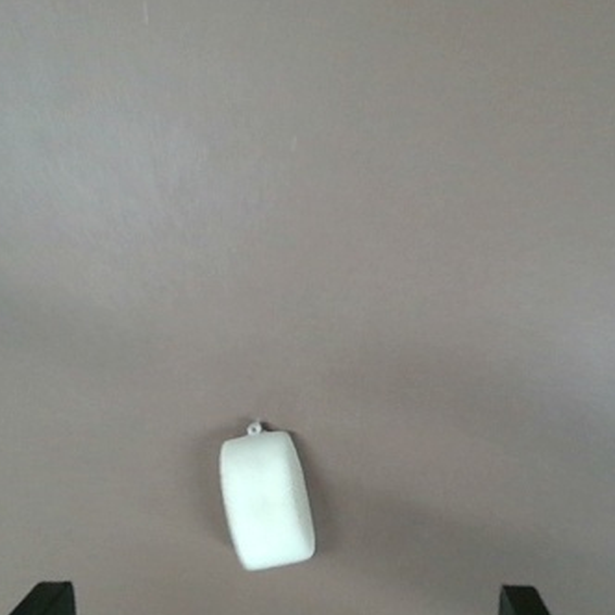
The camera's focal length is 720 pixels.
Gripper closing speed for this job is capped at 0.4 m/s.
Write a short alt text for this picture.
A small white rounded block with a tiny loop on one end lies on a plain grey-brown surface, with two dark gripper tips at the bottom edge.
how long the object located at (267, 497) in real life
Round it.
7 cm
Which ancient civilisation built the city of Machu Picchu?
The Inca
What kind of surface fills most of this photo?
A plain, smooth greyish-brown surface
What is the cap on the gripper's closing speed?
0.4 m/s
open gripper how much for the object located at (267, 497)? Round it.
4 cm
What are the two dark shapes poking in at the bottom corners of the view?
The gripper's fingertips
